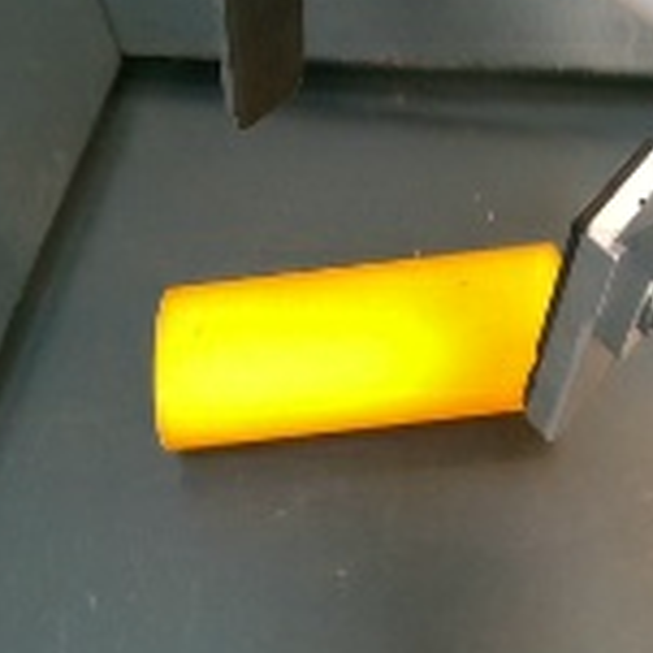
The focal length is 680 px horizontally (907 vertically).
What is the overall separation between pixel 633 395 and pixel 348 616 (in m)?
0.08

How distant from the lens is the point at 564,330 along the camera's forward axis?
11.7 cm

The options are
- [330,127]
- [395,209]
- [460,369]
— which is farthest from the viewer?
[330,127]

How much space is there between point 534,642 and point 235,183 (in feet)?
0.45

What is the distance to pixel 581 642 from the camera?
14.3 cm

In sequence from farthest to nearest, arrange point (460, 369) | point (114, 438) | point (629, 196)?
point (114, 438) > point (460, 369) > point (629, 196)

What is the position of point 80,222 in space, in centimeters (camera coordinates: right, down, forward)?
(-7.8, -2.5, 21.9)

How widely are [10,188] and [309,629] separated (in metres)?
0.13

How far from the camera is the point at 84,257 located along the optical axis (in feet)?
0.69

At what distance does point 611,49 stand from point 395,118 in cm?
7.0

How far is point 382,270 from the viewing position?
0.17 metres

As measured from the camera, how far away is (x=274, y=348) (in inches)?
6.31

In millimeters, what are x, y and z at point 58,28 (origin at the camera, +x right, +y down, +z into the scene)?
(-87, -73, 226)

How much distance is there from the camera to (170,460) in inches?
6.86

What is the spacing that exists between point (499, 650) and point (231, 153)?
0.14 m

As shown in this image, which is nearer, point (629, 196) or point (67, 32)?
point (629, 196)

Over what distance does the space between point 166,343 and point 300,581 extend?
53mm

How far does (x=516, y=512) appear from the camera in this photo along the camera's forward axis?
0.16 meters

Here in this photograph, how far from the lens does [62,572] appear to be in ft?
0.53

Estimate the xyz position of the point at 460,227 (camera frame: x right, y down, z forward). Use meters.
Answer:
(0.040, -0.022, 0.203)

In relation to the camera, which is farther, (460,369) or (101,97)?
(101,97)

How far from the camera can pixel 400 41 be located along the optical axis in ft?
0.74

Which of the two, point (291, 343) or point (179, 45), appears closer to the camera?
point (291, 343)
